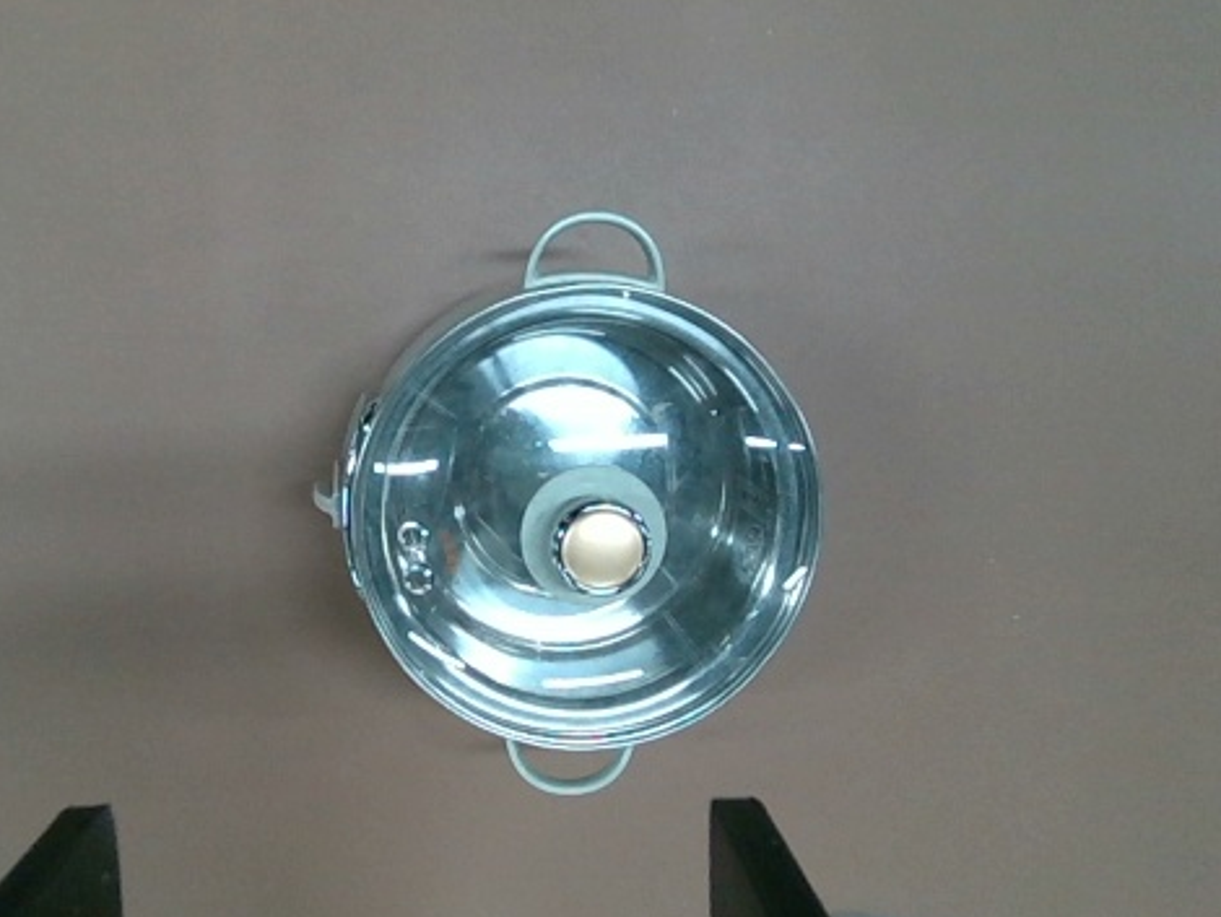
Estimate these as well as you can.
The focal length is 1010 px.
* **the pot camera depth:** 491 millimetres
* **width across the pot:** 255 millimetres
